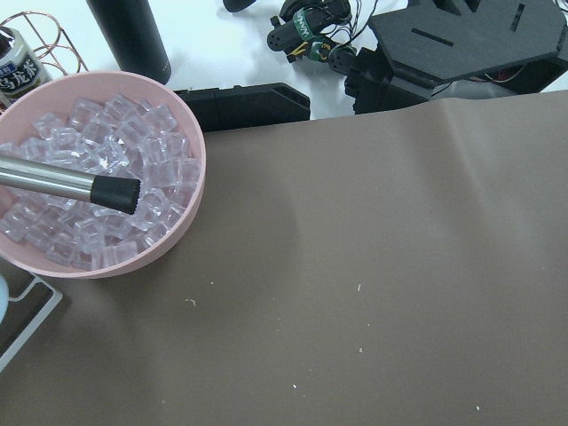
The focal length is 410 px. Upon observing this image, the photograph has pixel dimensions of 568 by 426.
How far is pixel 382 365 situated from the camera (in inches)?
15.17

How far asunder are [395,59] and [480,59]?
10.3 centimetres

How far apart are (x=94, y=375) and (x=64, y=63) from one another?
44.7 centimetres

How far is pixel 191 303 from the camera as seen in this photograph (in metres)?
0.404

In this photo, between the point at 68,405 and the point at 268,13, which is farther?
the point at 268,13

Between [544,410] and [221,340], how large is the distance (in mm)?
303

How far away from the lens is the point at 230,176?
0.457m

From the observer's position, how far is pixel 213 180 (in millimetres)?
455

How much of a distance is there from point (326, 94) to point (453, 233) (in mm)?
303

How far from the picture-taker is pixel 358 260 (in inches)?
16.66

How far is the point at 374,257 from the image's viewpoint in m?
0.425

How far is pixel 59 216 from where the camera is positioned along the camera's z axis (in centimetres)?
37.8

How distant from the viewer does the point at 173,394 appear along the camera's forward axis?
0.373 metres

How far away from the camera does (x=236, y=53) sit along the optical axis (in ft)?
2.146

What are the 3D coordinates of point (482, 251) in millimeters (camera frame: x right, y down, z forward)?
(206, 38, 429)

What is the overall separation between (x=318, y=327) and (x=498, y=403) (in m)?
0.176

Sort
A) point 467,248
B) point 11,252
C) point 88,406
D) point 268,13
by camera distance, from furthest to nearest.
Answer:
point 268,13 > point 467,248 > point 88,406 > point 11,252

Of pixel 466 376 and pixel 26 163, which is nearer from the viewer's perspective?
pixel 26 163

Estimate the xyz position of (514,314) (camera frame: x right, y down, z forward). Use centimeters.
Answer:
(22.6, 9.8, 40.5)

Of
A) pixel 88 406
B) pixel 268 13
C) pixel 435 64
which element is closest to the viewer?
pixel 88 406

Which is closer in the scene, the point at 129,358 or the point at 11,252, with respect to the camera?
the point at 11,252

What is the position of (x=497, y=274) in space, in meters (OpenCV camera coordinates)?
(0.217, 0.060, 0.420)

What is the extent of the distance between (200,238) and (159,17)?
0.446m
